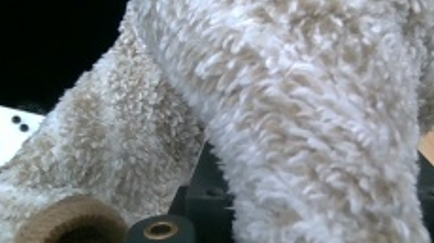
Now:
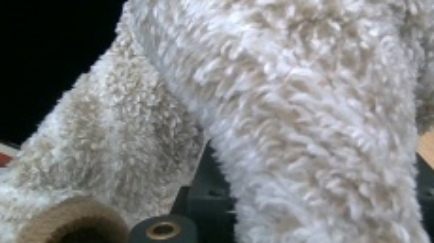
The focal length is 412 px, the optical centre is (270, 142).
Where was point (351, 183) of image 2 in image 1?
moved
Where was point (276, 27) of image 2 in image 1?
moved
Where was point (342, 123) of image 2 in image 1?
moved
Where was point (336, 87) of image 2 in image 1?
moved
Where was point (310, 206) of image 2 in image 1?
moved
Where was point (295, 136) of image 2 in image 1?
moved
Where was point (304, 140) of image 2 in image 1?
moved
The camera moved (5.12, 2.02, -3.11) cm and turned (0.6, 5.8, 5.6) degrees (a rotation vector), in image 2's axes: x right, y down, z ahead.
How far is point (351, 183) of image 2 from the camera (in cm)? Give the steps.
Match in image 1: it moved, so can't triangulate
Depth by eye ≈ 6.6 cm
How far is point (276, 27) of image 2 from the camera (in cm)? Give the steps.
Match in image 1: it moved, so can't triangulate
Depth by eye ≈ 7.5 cm
